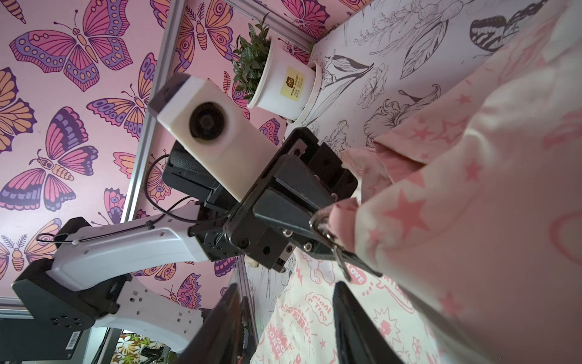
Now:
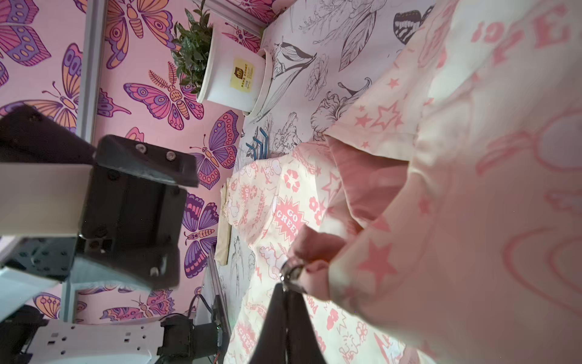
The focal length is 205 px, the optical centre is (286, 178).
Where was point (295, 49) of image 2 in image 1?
[348, 61]
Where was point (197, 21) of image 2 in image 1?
[257, 34]
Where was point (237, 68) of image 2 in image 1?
[289, 78]
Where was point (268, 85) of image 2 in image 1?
[316, 95]
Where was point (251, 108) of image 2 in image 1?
[297, 116]
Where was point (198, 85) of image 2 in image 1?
[251, 92]
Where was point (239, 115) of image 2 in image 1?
[282, 123]
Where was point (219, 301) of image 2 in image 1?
[247, 303]
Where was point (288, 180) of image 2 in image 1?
hidden
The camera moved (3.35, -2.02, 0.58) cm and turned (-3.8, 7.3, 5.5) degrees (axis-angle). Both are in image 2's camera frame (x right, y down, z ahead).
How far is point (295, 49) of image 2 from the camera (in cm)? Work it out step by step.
In image 1: (348, 61)
Lens distortion: small, but non-square pixels can throw off triangulation
Depth by eye ≈ 40.7 cm
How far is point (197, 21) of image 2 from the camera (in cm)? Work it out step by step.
In image 1: (257, 34)
Lens distortion: small, but non-square pixels can throw off triangulation
Depth by eye ≈ 44.5 cm
